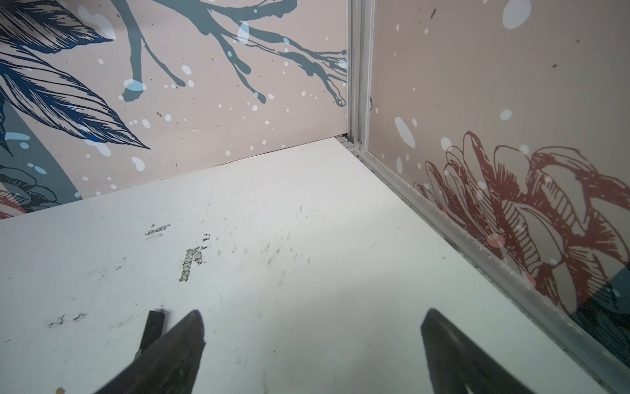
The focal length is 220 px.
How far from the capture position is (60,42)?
322 mm

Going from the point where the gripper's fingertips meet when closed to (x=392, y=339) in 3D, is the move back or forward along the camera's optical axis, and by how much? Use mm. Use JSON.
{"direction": "forward", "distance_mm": 88}

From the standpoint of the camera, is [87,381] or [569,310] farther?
[569,310]

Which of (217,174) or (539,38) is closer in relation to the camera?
(539,38)

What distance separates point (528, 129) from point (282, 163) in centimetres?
33.9

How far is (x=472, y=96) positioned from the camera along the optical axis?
0.256 metres

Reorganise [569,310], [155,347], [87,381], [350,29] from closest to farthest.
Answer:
[155,347] < [87,381] < [569,310] < [350,29]

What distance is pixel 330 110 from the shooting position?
1.638 ft

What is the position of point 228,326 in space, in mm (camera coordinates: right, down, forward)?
(-79, 114, 203)

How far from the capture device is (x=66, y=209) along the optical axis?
1.210ft

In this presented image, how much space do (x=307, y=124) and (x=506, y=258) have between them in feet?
1.326

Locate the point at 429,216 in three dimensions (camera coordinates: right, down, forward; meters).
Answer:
(0.185, 0.034, 0.356)

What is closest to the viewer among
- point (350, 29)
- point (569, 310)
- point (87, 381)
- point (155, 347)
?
point (155, 347)

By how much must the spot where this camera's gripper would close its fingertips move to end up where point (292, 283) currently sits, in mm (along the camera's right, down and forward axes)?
(-22, 37, 135)

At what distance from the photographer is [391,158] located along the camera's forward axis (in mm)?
443

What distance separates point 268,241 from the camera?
27.6 centimetres

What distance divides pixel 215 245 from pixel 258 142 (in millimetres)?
264

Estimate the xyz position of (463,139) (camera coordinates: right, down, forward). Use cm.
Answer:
(19.1, -6.5, 28.3)

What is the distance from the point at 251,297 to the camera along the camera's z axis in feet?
0.727

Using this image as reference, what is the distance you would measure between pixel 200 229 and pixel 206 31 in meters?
0.307

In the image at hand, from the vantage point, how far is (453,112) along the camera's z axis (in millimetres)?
286

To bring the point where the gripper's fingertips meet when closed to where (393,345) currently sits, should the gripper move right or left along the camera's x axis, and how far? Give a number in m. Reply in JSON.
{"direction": "right", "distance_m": 0.066}

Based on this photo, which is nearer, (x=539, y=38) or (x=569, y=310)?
(x=539, y=38)

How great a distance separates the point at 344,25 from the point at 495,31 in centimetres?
28.1

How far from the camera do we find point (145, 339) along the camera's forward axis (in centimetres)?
19.4

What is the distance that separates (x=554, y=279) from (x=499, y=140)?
14.5 cm

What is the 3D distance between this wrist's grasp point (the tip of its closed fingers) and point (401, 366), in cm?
12.4
